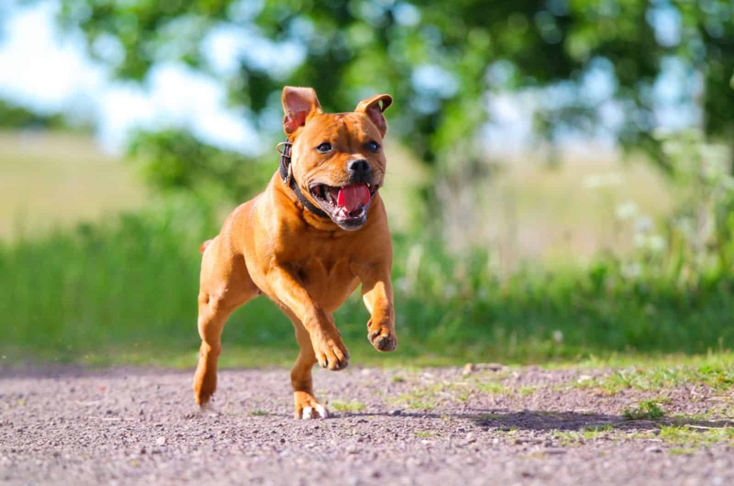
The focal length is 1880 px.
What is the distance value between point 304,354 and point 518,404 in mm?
1374

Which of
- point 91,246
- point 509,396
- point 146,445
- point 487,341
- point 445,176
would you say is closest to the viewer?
point 146,445

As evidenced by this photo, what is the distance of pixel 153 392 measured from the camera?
14.3 m

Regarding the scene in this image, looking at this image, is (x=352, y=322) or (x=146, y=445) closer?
(x=146, y=445)

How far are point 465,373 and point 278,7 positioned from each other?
66.3 feet

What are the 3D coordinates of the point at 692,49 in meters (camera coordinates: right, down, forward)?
(5.05, -2.99, 29.17)

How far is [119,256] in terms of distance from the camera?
2411 centimetres

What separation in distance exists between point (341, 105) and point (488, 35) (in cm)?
306

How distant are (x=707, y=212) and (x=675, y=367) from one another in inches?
296

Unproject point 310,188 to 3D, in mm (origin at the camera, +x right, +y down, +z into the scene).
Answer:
(-299, -289, 10016)

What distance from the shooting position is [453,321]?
63.2 feet

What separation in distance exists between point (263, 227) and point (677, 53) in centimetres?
2049

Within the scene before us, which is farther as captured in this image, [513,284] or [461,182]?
[461,182]

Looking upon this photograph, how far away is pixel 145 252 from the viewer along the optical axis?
81.0ft

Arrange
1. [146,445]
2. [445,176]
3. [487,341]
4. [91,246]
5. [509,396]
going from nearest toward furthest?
[146,445] → [509,396] → [487,341] → [91,246] → [445,176]

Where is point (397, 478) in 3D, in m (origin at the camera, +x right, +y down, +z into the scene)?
(0.12, 0.95, 7.60)

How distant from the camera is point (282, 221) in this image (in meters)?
10.3

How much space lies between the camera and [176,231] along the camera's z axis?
2759 centimetres

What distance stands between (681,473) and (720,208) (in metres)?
12.8

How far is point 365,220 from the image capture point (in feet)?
32.9

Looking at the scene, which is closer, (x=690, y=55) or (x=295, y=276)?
(x=295, y=276)

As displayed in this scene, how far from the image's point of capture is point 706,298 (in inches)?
739

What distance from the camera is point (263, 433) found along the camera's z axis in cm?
1010
